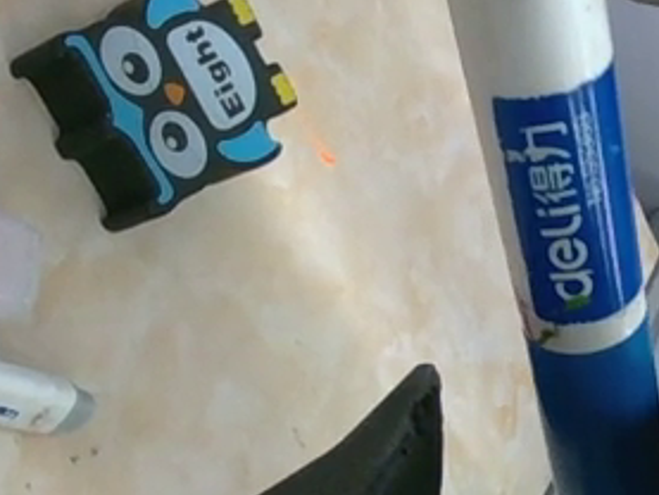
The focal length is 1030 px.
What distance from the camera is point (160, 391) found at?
0.277m

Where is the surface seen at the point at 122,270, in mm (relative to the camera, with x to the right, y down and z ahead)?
(-50, 6, 277)

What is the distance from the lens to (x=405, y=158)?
0.380 metres

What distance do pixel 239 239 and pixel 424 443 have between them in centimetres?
20.0

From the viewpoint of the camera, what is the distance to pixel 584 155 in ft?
0.326

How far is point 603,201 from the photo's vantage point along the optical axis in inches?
4.04

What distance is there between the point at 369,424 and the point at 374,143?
0.258 metres

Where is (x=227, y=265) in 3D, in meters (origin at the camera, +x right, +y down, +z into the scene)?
(-0.027, 0.005, 0.304)

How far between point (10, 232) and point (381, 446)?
6.06 inches

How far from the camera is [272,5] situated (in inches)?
13.56

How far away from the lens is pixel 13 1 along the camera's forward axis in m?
0.273

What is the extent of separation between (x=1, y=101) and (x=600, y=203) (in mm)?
193

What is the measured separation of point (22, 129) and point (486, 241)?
0.196m

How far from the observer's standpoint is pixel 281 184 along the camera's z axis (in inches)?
12.93

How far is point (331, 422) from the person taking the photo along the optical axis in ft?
1.046

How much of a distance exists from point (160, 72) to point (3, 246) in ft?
0.208

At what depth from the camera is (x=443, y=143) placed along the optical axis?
40.2cm

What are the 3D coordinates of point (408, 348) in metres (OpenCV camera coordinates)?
(0.028, 0.035, 0.355)
